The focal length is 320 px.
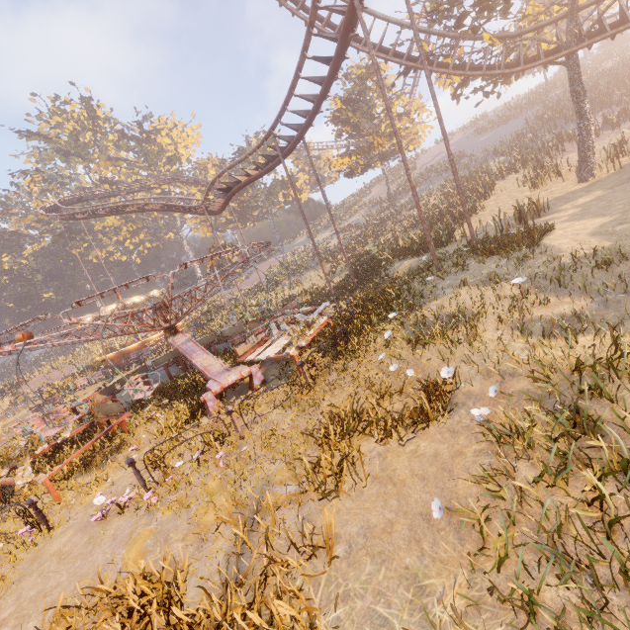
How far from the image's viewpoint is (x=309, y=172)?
62.4m

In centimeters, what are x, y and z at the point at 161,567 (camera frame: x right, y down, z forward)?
(-206, 339, 426)

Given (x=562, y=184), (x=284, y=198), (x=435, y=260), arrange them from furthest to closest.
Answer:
(x=284, y=198) → (x=562, y=184) → (x=435, y=260)

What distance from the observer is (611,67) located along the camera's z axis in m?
40.3

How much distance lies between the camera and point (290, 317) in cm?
1413

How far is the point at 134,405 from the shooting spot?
13.1 metres

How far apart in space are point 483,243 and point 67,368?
49.0 m

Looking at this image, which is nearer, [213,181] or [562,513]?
[562,513]

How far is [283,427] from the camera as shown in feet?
21.4

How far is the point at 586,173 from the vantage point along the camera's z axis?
1721 cm

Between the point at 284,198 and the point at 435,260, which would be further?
the point at 284,198

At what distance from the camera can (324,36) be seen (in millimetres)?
12485

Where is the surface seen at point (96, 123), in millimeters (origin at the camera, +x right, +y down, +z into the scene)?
(-40587, -35636, 58906)

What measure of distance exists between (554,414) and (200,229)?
66.6 meters

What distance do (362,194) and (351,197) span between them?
318cm

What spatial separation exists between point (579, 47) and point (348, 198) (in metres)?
53.9

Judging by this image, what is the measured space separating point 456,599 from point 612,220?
12.1 m

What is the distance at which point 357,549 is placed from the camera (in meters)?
3.42

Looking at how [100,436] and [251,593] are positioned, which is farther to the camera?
[100,436]

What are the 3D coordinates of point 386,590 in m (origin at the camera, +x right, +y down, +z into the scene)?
(0.66, 2.56, 2.93)

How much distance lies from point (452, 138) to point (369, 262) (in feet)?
181

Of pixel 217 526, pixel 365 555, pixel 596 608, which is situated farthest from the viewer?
pixel 217 526

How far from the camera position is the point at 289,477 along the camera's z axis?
4.81 metres
